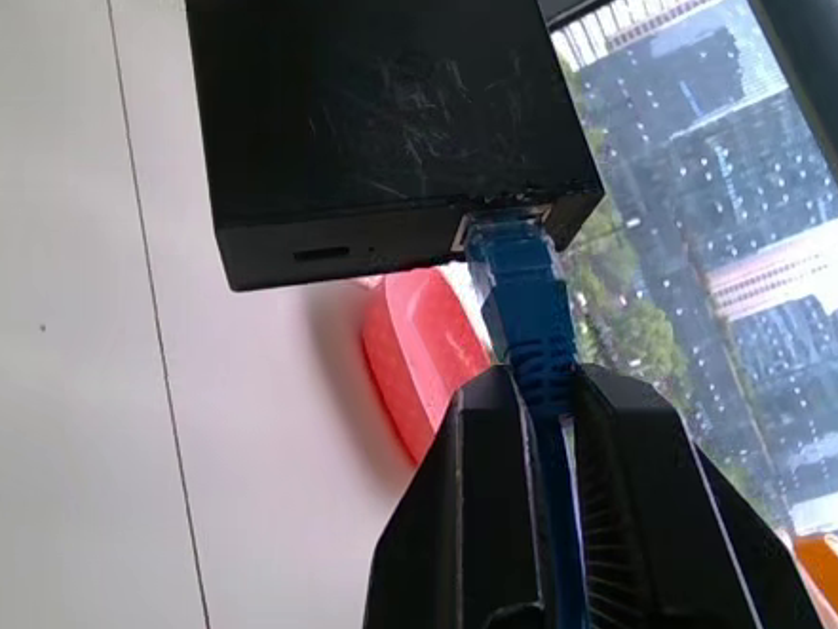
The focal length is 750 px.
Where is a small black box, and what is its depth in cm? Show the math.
Position in the image: (384, 113)
Edges: (203, 140), (567, 94)
Size in the image = sqrt((567 - 203)**2 + (140 - 94)**2) = 367 px
True size ~ 5.6 cm
Depth = focal length * true size / size in the image = 750 * 5.6 / 367 = 11.4 cm
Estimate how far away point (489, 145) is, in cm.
11.1
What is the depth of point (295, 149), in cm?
10.6
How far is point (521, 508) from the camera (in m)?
0.07
